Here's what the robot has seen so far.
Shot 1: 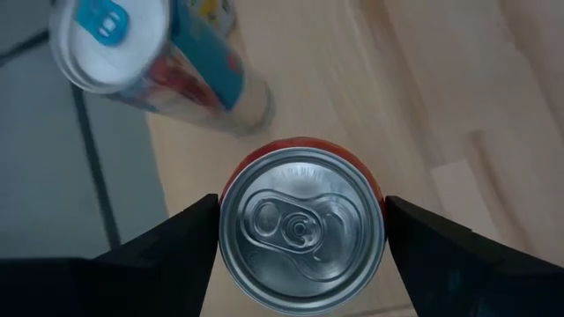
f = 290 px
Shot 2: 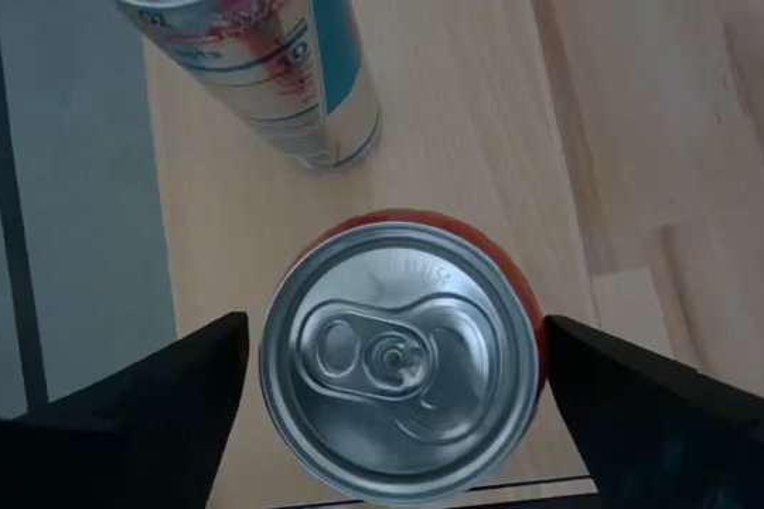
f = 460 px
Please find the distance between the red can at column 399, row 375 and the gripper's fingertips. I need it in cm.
2.0 cm
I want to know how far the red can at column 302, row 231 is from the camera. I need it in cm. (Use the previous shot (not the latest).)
9.7 cm
